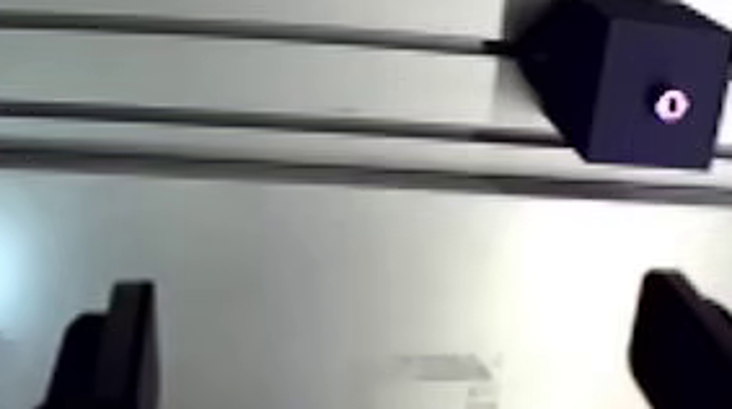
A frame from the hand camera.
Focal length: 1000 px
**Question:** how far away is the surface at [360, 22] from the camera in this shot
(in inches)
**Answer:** I'd say 20.5 in.

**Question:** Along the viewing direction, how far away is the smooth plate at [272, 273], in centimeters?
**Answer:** The smooth plate at [272, 273] sits about 56.5 cm away.

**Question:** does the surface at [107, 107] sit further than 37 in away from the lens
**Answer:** no

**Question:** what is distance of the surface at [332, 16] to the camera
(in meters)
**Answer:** I'd say 0.516 m.

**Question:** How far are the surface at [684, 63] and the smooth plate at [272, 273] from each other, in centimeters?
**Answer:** Close to 25.5 cm.

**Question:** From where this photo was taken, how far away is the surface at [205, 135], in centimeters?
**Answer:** It's roughly 53.5 cm from the lens.

